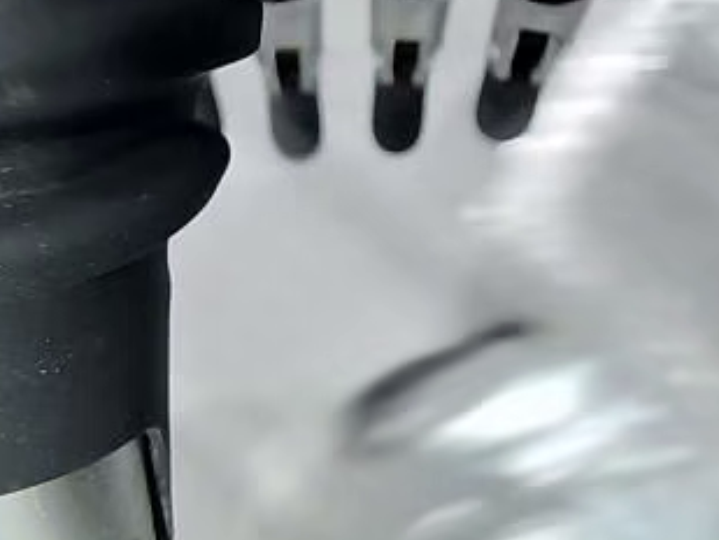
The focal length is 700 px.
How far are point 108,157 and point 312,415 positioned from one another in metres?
0.521

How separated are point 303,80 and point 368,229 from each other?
38.4cm

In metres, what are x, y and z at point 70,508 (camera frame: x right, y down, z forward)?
(-0.032, 0.026, 0.076)

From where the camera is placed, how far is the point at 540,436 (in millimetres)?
555

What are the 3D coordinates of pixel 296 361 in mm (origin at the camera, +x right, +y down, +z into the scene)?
(-51, 74, 566)

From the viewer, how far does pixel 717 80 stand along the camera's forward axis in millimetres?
548

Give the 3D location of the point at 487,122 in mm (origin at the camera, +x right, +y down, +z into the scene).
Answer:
(34, -40, 189)

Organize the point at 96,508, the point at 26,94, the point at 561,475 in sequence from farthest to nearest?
the point at 561,475 → the point at 96,508 → the point at 26,94

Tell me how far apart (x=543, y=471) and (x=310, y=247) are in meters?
0.250

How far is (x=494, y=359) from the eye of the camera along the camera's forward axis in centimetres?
55.7

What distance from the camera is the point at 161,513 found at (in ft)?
0.300

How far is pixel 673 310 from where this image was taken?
551 millimetres

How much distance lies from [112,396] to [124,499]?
1.4 centimetres

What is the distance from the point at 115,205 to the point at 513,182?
0.517 m

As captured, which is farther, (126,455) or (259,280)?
(259,280)

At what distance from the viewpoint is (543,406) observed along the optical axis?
0.555m

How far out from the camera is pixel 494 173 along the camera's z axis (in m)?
0.556

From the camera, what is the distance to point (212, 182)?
0.237 feet

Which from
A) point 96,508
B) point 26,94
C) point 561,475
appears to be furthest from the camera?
point 561,475

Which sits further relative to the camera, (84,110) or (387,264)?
(387,264)

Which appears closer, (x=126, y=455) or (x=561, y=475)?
(x=126, y=455)

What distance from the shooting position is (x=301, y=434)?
0.567m

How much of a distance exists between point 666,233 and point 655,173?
47 mm
